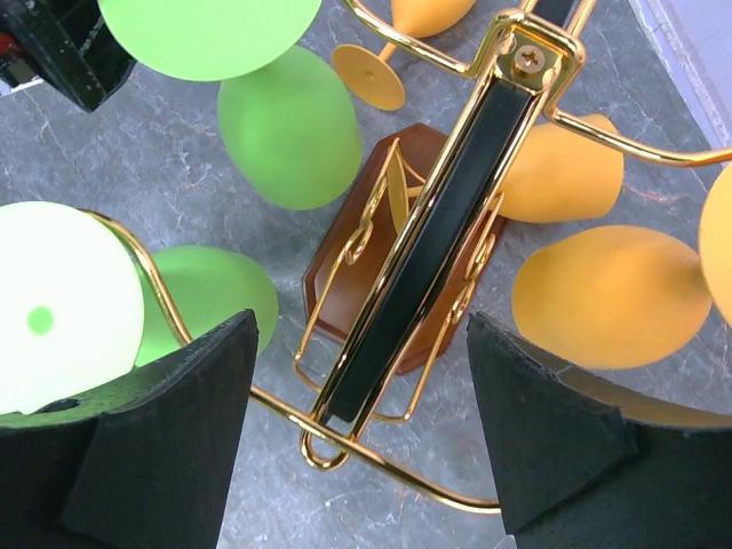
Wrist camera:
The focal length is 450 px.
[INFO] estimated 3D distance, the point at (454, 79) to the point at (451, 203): 367 mm.
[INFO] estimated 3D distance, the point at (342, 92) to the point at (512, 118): 150 mm.
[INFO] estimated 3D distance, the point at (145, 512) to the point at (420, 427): 326 mm.
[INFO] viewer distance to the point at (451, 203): 120 mm.
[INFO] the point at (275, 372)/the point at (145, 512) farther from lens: The point at (275, 372).
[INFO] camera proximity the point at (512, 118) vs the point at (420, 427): The point at (512, 118).
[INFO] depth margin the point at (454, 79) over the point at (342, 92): 193 mm.
